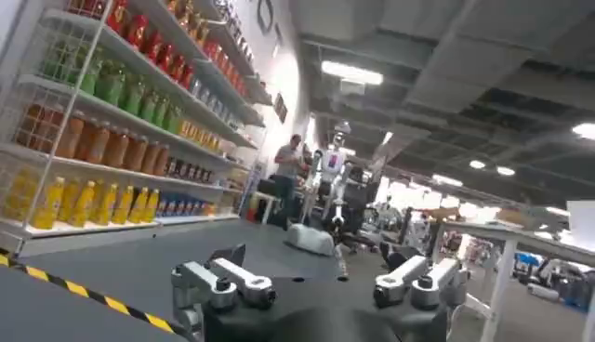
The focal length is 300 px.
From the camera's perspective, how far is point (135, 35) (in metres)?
1.50

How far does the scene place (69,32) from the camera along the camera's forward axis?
1.33 metres

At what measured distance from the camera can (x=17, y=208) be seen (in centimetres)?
130.0

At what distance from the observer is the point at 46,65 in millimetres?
1325
